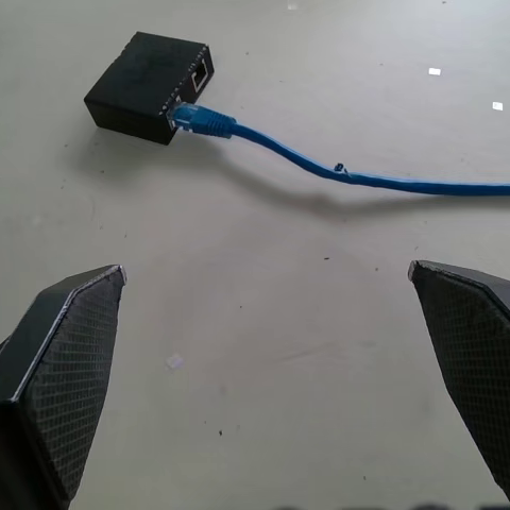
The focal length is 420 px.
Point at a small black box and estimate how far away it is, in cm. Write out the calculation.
Position in the image: (160, 71)
Opposite edges: (120, 131), (179, 40)
Size in the image = sqrt((179 - 120)**2 + (131 - 40)**2) = 108 px
Actual size ~ 5.6 cm
Depth = focal length * actual size / size in the image = 420 * 5.6 / 108 = 21.8 cm
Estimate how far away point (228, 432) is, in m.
0.136
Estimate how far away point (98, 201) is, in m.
0.199
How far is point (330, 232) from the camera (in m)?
0.172
